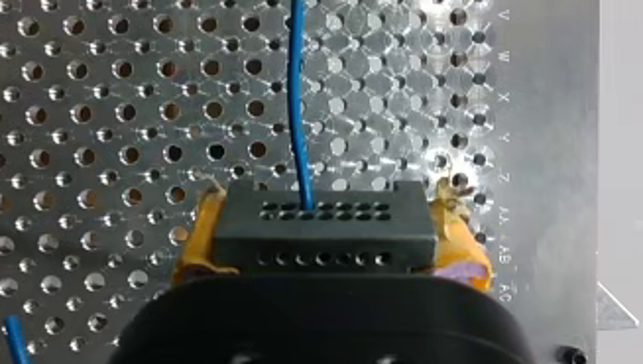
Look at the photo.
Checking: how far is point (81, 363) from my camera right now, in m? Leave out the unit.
0.285

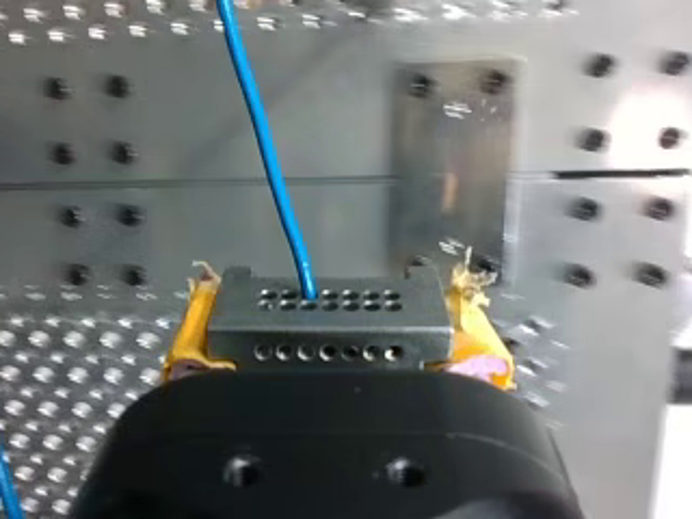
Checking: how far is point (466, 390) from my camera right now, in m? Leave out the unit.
0.085

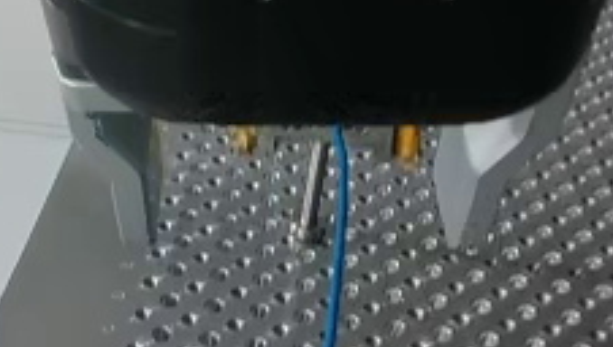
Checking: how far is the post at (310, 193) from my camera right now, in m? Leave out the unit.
0.394

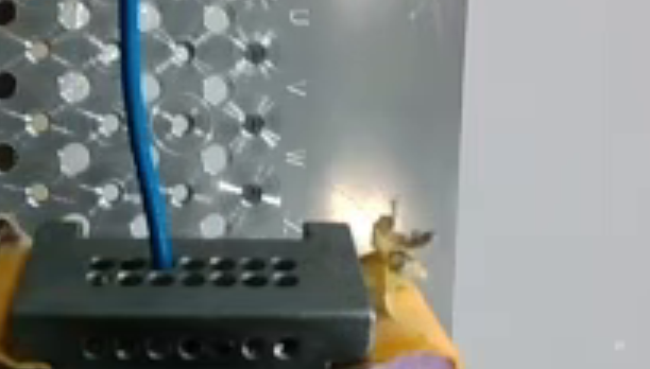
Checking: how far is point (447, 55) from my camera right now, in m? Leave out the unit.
0.283

